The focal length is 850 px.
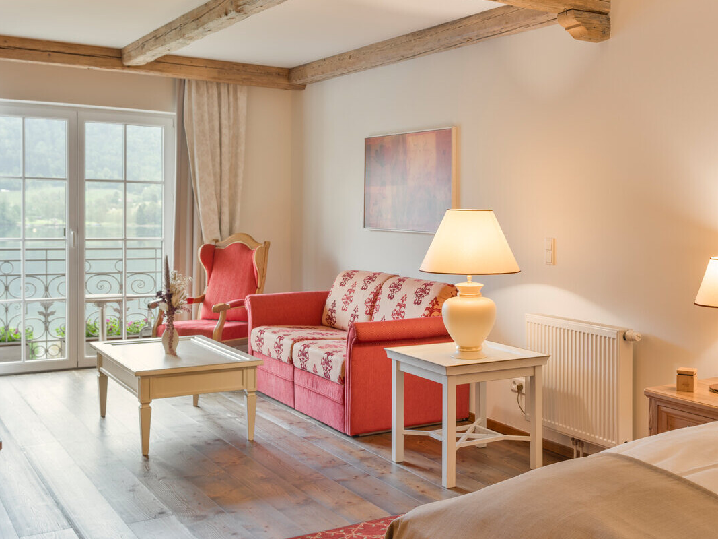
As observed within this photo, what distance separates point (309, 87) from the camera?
7036 millimetres

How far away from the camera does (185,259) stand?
693cm

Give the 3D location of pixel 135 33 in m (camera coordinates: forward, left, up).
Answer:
(5.73, 1.46, 1.55)

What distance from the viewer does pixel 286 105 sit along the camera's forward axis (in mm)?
7317

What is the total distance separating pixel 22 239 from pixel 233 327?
1.72 metres

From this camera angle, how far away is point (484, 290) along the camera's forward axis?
5004mm

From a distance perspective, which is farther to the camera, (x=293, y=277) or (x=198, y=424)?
(x=293, y=277)

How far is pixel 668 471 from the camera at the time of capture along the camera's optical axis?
2.03 metres

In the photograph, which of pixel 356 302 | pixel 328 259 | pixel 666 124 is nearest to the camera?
pixel 666 124

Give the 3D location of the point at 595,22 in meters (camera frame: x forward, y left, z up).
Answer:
(3.97, -1.12, 1.18)

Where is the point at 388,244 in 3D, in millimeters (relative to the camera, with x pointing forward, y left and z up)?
(5958, -211, 177)

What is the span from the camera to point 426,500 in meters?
3.65

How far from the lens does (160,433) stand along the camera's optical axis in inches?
189

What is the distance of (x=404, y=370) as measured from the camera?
4180 millimetres

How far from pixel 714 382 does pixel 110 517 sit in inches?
98.5

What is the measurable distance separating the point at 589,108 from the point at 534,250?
33.3 inches

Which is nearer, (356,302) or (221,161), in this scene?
(356,302)

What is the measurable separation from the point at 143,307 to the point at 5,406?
5.35 ft

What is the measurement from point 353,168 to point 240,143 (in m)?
1.15

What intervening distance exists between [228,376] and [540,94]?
2227mm

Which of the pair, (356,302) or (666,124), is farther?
(356,302)

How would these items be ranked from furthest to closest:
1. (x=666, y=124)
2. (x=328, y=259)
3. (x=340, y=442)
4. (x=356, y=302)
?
(x=328, y=259)
(x=356, y=302)
(x=340, y=442)
(x=666, y=124)

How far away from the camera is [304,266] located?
723 centimetres
